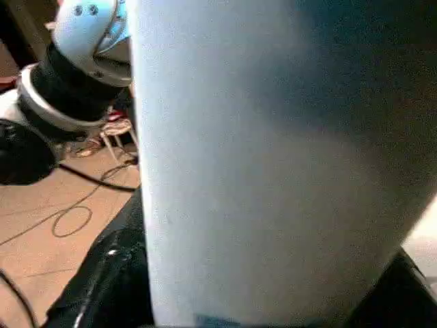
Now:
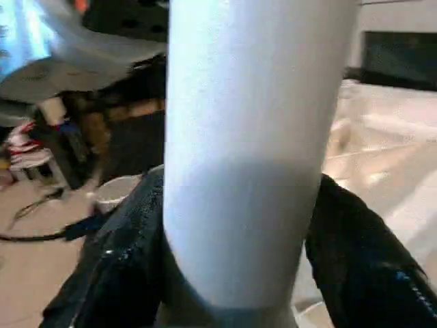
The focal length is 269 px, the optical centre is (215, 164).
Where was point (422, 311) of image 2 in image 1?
on the gripper
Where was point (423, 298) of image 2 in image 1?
on the gripper
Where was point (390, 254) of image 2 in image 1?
on the gripper
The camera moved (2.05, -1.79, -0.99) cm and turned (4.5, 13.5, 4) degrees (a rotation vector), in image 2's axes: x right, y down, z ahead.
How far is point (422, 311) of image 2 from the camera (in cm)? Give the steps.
In image 1: it moves with the camera, so can't triangulate
Estimated depth ~ 5.1 cm
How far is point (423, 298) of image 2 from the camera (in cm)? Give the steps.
In image 1: it moves with the camera, so can't triangulate
Estimated depth ~ 5.2 cm
